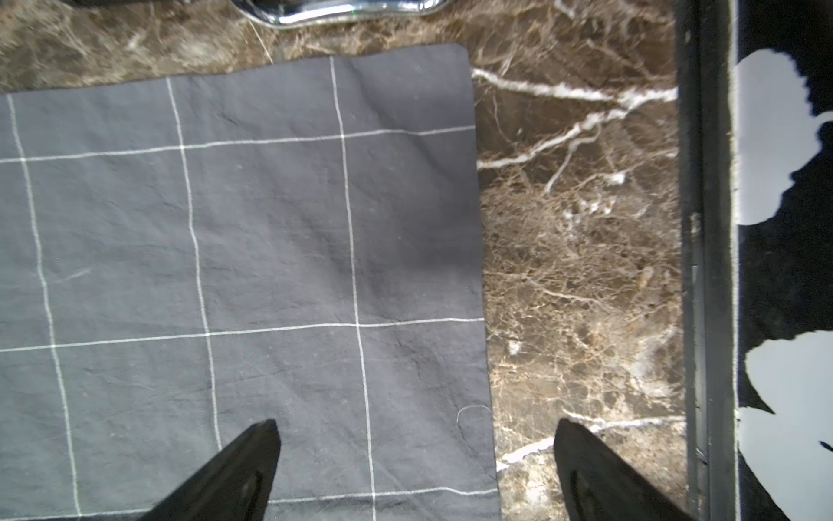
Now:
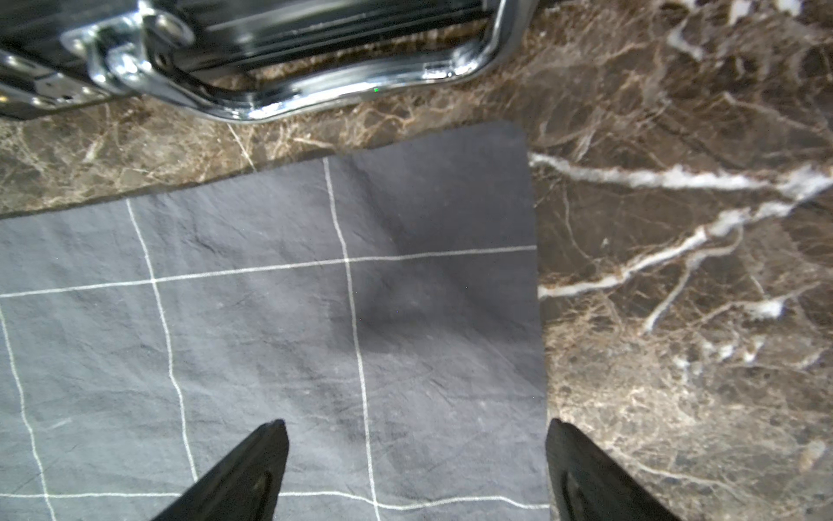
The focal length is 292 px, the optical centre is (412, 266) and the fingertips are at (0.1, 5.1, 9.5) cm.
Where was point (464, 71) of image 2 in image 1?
[430, 5]
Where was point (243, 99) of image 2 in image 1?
[276, 7]
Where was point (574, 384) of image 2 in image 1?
[500, 231]
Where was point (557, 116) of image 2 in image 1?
[489, 45]
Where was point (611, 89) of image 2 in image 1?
[522, 31]
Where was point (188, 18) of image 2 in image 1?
out of view
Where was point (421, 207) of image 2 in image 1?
[398, 98]
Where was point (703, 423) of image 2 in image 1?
[582, 257]
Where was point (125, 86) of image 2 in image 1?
out of view
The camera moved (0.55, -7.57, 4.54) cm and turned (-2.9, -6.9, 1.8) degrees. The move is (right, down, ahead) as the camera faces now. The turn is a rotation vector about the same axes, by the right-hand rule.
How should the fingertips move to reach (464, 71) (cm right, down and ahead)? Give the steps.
Same point in image 1: (430, 5)
Lens distortion: small, but non-square pixels can throw off triangulation
Estimated depth ≈ 10.3 cm
Right of the camera ≈ 1.9 cm
Down from the camera ≈ -6.4 cm
From the fingertips = (right, down, depth) - fingertips = (1.9, -6.4, 10.3) - (0.1, 5.1, 9.5) = (1.8, -11.5, 0.8) cm
Between the fingers? no
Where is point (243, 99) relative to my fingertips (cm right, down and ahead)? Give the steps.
Same point in image 1: (276, 7)
Lens distortion: small, but non-square pixels can throw off triangulation
Estimated depth ≈ 11.1 cm
Right of the camera ≈ -6.5 cm
Down from the camera ≈ -5.9 cm
From the fingertips = (right, down, depth) - fingertips = (-6.5, -5.9, 11.1) - (0.1, 5.1, 9.5) = (-6.6, -11.0, 1.6) cm
Between the fingers? no
